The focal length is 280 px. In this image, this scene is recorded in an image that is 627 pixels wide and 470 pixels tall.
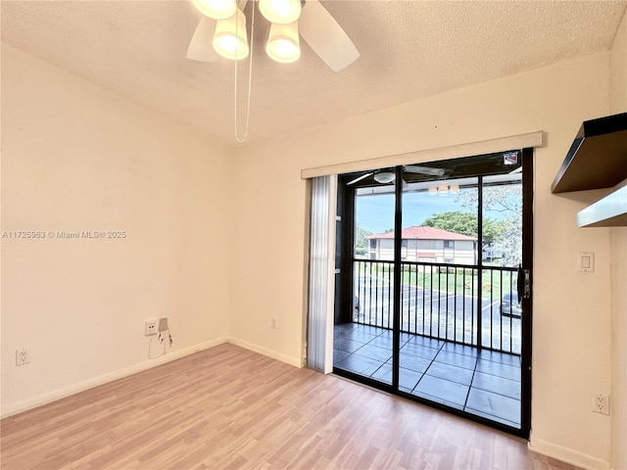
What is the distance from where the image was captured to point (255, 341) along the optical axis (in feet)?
10.2

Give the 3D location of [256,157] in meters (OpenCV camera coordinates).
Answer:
(-0.66, -0.90, 3.20)

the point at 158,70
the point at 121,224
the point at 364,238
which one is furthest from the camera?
the point at 364,238

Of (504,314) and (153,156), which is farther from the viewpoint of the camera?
(504,314)

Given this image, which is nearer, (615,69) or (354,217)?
(615,69)

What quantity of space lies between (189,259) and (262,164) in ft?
4.33

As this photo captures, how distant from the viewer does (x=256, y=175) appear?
3.18 meters

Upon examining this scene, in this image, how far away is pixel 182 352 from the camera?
2861mm

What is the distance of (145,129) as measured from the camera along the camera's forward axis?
2.54m

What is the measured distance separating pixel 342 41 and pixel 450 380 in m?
2.72

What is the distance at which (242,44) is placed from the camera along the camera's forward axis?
1276mm

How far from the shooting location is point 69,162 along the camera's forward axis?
2096mm

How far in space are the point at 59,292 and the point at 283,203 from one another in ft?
6.43

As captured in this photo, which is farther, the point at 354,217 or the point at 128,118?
the point at 354,217

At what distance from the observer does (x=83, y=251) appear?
2.18 metres

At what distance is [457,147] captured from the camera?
77.9 inches

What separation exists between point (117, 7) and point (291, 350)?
9.30 ft

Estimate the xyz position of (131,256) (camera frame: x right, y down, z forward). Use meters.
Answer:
(-1.63, 0.19, 2.47)

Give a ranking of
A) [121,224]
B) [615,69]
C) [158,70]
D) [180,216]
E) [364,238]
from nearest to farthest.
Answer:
[615,69] < [158,70] < [121,224] < [180,216] < [364,238]

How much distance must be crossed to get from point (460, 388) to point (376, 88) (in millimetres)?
2518

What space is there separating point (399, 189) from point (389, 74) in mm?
863

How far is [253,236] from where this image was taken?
10.4 feet

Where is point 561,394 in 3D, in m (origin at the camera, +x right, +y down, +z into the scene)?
(1.46, 0.93, 1.62)
